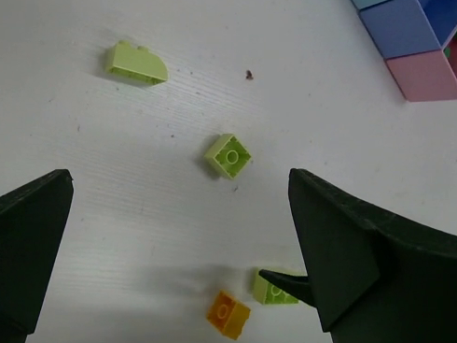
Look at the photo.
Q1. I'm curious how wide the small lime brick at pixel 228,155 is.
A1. 0.036 m

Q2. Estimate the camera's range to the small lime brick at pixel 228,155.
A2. 0.354 m

